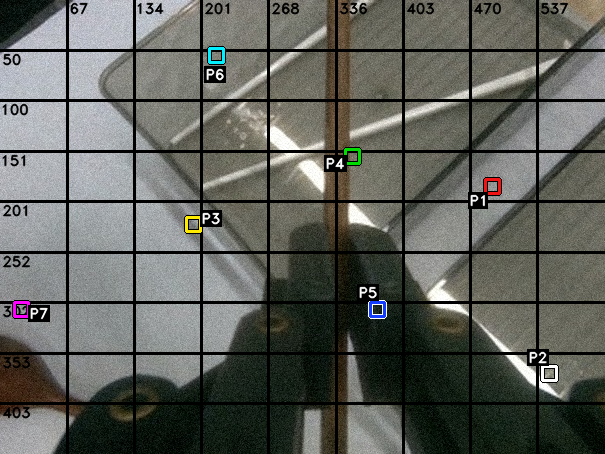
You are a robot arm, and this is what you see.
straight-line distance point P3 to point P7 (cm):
11.8
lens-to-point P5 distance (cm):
7.3
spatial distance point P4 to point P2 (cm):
16.1
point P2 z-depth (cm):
21.2
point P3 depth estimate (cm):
25.6
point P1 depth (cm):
24.4
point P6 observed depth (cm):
24.7
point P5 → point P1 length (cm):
20.1
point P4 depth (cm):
25.7
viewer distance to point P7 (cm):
25.0
